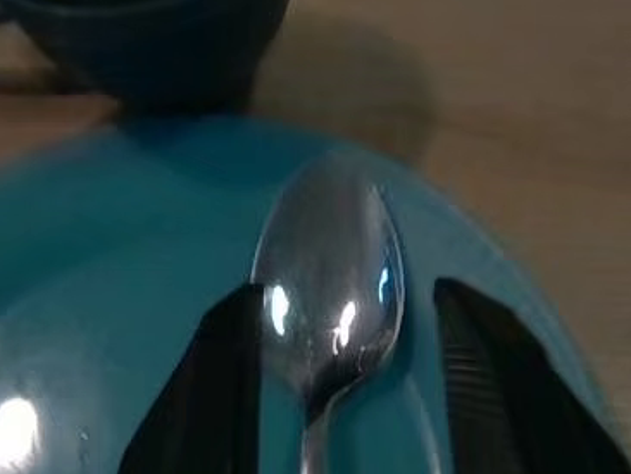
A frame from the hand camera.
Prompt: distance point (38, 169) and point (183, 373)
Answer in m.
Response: around 0.132 m

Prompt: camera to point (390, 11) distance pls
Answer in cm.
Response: around 24.0 cm

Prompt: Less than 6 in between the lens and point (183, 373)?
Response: yes

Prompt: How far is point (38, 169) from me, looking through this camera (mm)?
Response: around 194 mm

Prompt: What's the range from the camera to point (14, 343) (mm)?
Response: around 175 mm

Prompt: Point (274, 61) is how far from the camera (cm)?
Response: around 22.7 cm

